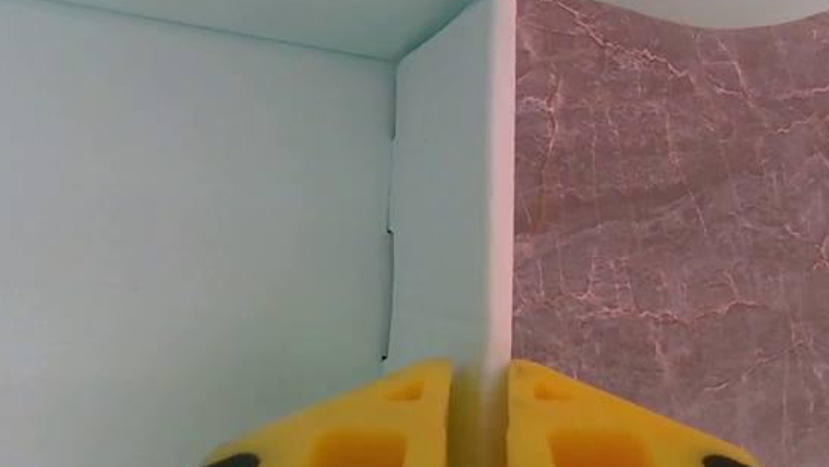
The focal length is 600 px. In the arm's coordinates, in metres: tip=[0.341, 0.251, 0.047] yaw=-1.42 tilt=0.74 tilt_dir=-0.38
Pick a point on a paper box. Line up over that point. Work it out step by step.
Paper box: at (183, 219)
Spot straight below the gripper: (481, 390)
Offset right in the image ≈ -0.045 m
Offset up in the image ≈ 0.027 m
Image right, in the arm's axes = (cos(yaw), sin(yaw)) = (cos(-1.42), sin(-1.42)) = (0.150, -0.989)
Image up, in the arm's axes = (-sin(yaw), cos(yaw)) = (0.989, 0.150)
Move = offset right · image right + offset up · image up = -0.045 · (0.150, -0.989) + 0.027 · (0.989, 0.150) = (0.020, 0.049) m
New position = tip + move = (0.341, 0.251) + (0.020, 0.049) = (0.361, 0.300) m
Distance to move = √(0.020² + 0.049²) = 0.053 m
Lined up before the move (within 0.02 m)? 0.053 ≥ 0.02, so no
